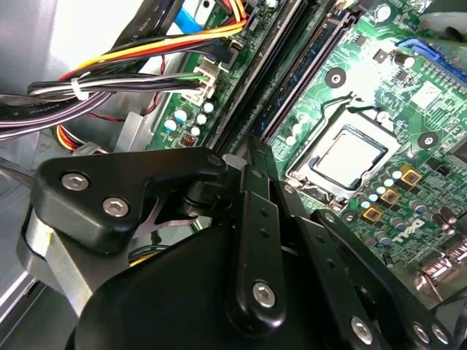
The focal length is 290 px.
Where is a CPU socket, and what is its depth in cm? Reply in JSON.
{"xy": [354, 145], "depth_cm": 18.5}
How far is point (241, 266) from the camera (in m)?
0.07
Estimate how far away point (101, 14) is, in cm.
17.9
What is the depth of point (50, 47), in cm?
19.1
